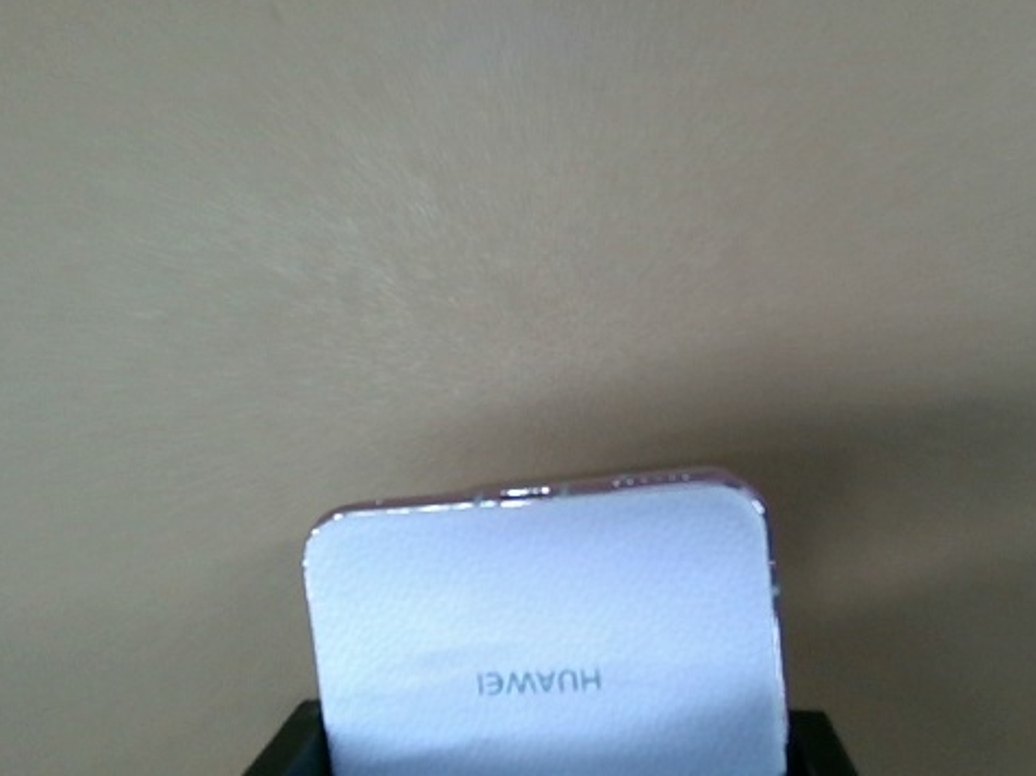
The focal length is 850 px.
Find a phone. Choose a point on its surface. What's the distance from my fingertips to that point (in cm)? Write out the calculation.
Where the fingertips would meet: pixel (572, 737), depth ≈ 16.4 cm
Phone: pixel (551, 665), depth ≈ 13.0 cm
Forward = object depth - fingertip depth = 13.0 - 16.4 = -3.4 cm
Right of the fingertips ≈ -0.1 cm
Down from the fingertips ≈ -2.3 cm
Total distance = √(forward² + right² + down²) = √((-3.4)² + (-0.1)² + (-2.3)²) = 4.1 cm
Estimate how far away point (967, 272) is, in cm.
17.9
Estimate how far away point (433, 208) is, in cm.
17.4
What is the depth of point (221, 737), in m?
0.183
